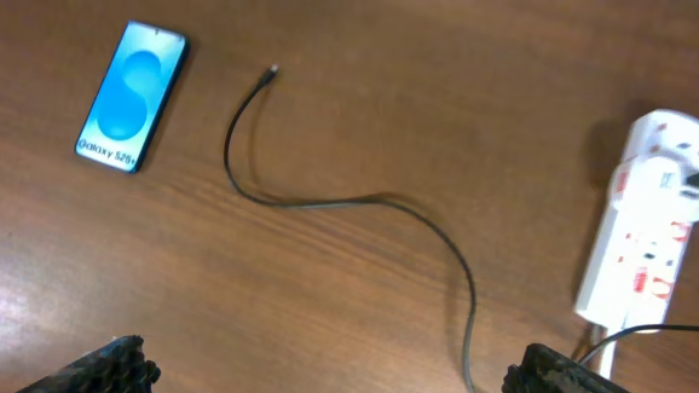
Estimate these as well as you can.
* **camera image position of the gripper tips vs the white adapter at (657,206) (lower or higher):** Lower.
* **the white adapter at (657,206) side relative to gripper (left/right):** Right.
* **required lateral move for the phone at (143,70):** Left.
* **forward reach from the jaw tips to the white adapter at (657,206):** 233 mm.
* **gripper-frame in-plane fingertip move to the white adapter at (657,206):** Right by 271 mm / down by 57 mm.
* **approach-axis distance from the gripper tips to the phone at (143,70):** 376 mm.
